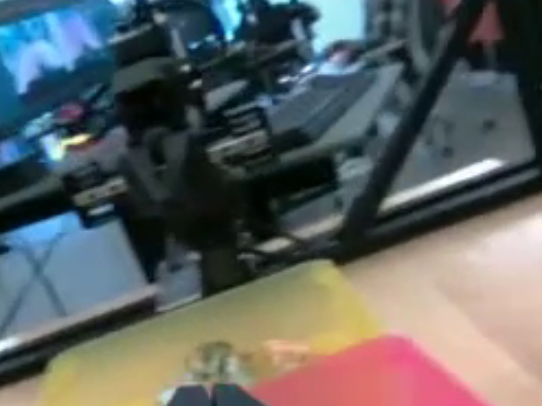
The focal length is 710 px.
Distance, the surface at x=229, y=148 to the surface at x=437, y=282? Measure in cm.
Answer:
The distance is about 22.8 cm.
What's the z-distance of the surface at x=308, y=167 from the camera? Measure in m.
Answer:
1.154 m or so.
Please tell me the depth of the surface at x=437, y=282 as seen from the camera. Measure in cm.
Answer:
Looks like 67.9 cm.
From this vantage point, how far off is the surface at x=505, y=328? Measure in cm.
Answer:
Somewhere near 55.7 cm.
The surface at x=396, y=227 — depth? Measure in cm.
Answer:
Maybe 81.9 cm.
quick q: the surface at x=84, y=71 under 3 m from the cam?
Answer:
yes
